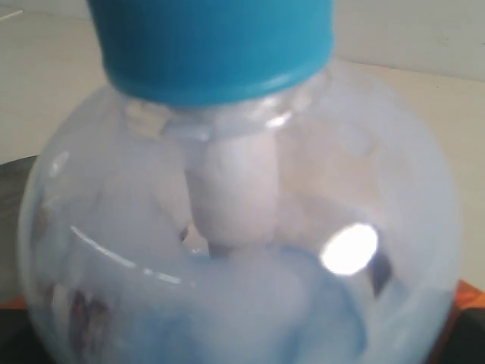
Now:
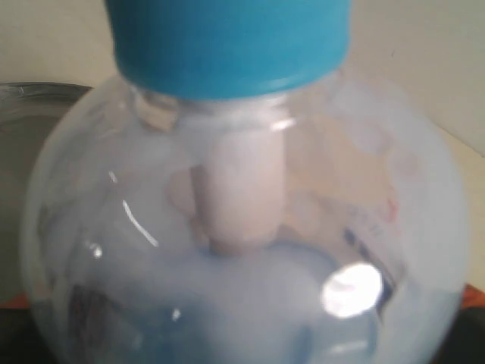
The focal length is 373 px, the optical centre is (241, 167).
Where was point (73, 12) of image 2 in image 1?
out of view
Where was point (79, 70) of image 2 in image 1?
[11, 148]
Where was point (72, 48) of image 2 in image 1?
[0, 134]
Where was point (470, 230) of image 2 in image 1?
[401, 130]
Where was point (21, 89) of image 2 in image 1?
out of view
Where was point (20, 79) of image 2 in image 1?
out of view
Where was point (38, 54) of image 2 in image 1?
out of view
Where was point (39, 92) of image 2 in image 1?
out of view
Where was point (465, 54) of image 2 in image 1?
out of view
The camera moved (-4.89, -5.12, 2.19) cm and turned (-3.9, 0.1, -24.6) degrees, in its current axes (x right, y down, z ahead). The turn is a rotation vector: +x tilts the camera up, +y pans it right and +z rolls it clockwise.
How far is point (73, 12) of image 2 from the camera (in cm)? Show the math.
Same point in image 1: out of view, so can't triangulate
Depth ≈ 44.4 cm
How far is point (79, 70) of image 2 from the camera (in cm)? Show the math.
Same point in image 1: (11, 148)
Lens distortion: small
Without the rotation = (11, 148) rotated by (3.9, -0.1, 24.6) degrees = (41, 27)
Shift in y = 27 − 70 = -43 px
Pixels from centre = 27 − 167 = -140 px
Depth = (focal length × move down − pixels from centre × move ahead) ÷ shift = (373 × (-5.12) − (-140) × 2.19) ÷ (-43) = (-1909.76 − (-306.6)) ÷ (-43) = -1603.16 ÷ (-43) = 37.3 cm
